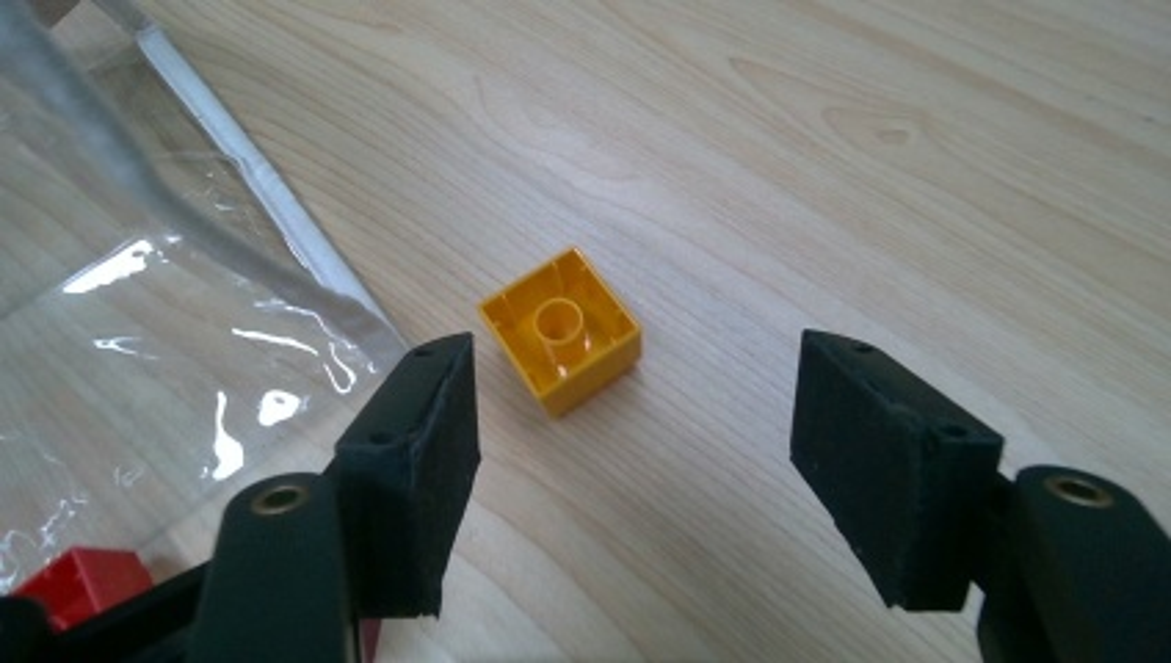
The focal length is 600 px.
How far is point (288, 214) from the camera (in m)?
0.204
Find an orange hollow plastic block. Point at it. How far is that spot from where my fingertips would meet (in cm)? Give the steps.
Where the fingertips would meet: at (632, 366), depth ≈ 11.2 cm
Orange hollow plastic block: at (562, 324), depth ≈ 16.1 cm
Ahead = object depth - fingertip depth = 16.1 - 11.2 = 4.9 cm
Right of the fingertips ≈ -1.5 cm
Down from the fingertips ≈ -0.8 cm
Distance = √(ahead² + right² + down²) = √(4.9² + (-1.5)² + (-0.8)²) = 5.2 cm
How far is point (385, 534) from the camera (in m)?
0.070
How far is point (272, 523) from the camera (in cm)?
6.2
